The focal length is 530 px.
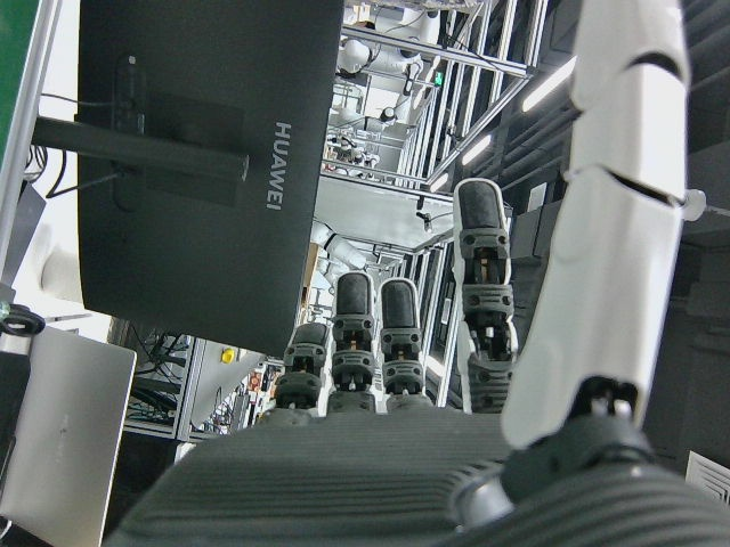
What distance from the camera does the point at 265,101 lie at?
2.102ft

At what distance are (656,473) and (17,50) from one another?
15.64 inches

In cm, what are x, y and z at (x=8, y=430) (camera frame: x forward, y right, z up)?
(70.4, -47.9, -20.5)

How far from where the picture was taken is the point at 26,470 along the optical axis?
72.4 centimetres

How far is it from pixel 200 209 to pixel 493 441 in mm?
651

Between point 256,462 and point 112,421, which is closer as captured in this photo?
point 256,462

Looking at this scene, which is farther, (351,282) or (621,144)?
(351,282)

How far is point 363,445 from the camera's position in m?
0.109

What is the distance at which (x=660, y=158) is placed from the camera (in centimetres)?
9.1

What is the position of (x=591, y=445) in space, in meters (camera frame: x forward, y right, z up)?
(0.080, 0.034, -0.025)

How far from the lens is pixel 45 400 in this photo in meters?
0.713

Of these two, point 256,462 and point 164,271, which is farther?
point 164,271

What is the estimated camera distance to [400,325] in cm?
23.6

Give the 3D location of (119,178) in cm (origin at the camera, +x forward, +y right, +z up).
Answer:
(69.1, -32.3, 13.0)

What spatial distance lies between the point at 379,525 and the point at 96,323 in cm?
117.3

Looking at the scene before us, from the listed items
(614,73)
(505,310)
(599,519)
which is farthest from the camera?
(505,310)

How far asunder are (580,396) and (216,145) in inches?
25.34

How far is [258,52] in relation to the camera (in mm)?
624

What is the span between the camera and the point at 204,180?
0.680 metres

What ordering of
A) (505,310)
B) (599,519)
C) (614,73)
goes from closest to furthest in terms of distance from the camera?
(599,519)
(614,73)
(505,310)

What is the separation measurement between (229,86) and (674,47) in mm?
614

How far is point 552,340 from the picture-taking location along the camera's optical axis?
9.3 centimetres

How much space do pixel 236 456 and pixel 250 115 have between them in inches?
23.62
